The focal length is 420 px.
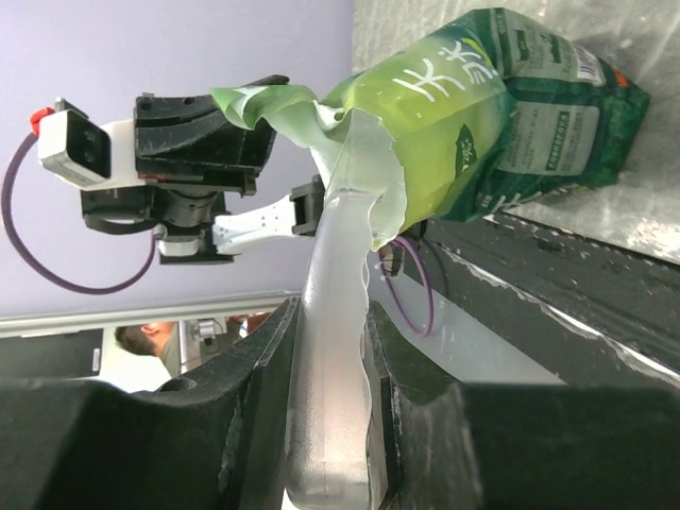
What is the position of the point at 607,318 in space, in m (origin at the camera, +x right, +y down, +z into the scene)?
(0.188, 0.048, 0.300)

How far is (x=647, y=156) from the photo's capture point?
0.268 meters

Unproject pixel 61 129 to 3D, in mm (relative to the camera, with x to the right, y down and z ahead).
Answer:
(-201, -86, 289)

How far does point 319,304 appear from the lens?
133 mm

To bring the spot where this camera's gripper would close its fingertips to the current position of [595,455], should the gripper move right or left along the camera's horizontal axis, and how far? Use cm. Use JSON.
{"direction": "right", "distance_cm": 2.3}

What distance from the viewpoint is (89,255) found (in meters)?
0.763

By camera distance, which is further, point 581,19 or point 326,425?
point 581,19

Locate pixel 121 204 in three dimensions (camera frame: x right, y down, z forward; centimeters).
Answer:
(-20.6, -4.4, 37.7)

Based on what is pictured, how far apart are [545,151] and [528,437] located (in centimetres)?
25.5

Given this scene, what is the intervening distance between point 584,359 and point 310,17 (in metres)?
0.756

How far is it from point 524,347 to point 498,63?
25.5 cm

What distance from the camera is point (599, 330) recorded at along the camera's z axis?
0.306 m

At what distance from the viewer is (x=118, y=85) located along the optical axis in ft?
2.372

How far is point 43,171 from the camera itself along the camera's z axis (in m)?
0.702

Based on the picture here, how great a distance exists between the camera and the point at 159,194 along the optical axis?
0.394 meters

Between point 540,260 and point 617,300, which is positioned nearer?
point 617,300

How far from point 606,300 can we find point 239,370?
0.303m

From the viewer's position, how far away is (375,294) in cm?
71.6

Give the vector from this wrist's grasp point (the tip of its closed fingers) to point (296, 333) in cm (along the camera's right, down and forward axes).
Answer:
(-1.0, 0.6, -2.5)

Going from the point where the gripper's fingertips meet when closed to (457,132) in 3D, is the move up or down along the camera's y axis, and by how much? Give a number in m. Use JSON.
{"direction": "up", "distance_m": 0.076}

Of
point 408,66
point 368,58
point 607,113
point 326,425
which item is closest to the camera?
point 326,425

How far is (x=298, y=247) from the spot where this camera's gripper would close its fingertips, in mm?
769

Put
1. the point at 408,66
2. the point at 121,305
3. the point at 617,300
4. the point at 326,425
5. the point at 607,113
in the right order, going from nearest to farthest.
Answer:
the point at 326,425 < the point at 408,66 < the point at 607,113 < the point at 617,300 < the point at 121,305

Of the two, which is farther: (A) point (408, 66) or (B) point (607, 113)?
(B) point (607, 113)

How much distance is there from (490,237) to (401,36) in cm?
34.3

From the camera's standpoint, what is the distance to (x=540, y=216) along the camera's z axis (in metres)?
0.359

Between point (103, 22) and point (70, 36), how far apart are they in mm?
57
